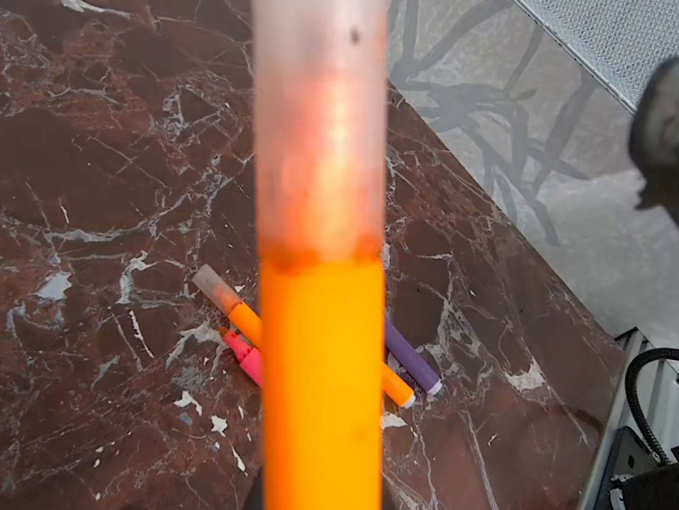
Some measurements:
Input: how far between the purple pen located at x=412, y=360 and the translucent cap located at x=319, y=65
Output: 0.357 metres
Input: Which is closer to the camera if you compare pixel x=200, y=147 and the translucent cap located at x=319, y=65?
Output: the translucent cap located at x=319, y=65
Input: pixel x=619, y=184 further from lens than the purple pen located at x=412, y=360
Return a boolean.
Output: true
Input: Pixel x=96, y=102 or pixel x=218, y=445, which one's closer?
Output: pixel x=218, y=445
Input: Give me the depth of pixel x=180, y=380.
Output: 0.283 metres
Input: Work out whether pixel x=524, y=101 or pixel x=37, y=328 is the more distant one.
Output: pixel x=524, y=101
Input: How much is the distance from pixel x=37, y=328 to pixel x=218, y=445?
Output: 0.120 metres
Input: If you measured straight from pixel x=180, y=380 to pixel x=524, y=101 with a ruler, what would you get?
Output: 0.615 metres
